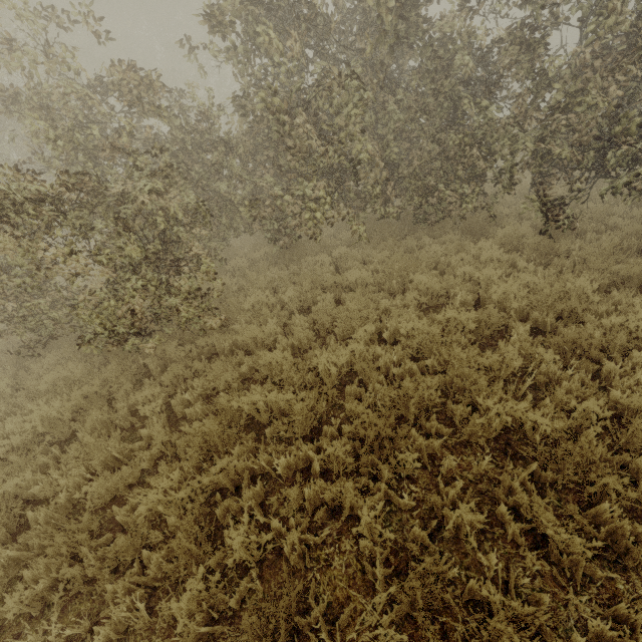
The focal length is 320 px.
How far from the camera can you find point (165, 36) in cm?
2311

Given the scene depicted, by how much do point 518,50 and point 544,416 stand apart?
22.3 feet

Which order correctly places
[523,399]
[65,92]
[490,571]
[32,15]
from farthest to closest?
[32,15] → [65,92] → [523,399] → [490,571]

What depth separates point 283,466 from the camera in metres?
4.07

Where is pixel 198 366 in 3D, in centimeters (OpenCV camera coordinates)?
(-223, 83, 582)

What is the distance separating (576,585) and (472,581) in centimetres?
100

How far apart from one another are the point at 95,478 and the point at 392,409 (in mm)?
4305

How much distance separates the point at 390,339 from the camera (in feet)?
19.5

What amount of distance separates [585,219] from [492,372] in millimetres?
5739

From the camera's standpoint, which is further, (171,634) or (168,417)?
(168,417)

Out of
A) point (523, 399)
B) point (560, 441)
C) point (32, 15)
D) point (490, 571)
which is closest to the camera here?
point (490, 571)

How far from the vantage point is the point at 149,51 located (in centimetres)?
2303

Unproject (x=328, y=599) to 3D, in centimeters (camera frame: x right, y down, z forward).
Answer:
(7, 271, 313)

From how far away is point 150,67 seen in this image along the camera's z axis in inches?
896

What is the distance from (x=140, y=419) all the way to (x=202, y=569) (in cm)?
313

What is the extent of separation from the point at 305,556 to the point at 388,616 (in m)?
0.99

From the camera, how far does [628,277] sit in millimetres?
6320

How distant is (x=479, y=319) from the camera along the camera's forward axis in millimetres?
5410

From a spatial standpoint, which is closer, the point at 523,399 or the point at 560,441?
the point at 560,441

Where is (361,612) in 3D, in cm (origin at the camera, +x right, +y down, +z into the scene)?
(38, 273, 301)

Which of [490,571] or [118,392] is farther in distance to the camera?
[118,392]

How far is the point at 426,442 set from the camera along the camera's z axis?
3.99m

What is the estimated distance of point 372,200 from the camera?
826 centimetres
